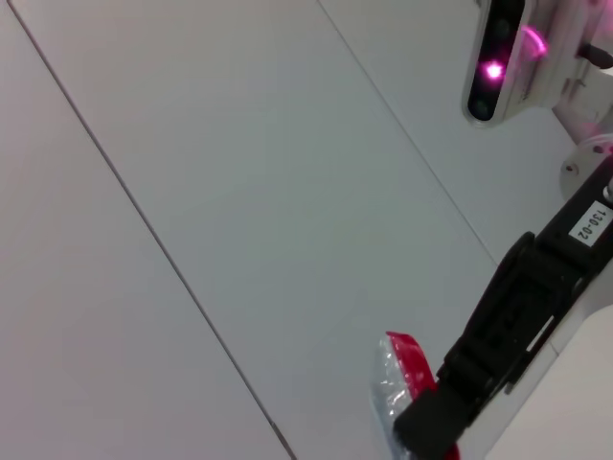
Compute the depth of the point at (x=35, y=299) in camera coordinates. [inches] 16.3 in
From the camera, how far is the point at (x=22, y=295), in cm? 41.0 cm
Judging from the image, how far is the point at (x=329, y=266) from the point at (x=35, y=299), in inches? 10.2 in
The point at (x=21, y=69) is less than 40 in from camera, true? Yep
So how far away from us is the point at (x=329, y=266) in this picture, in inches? 22.0 in
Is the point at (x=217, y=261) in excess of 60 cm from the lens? Nope
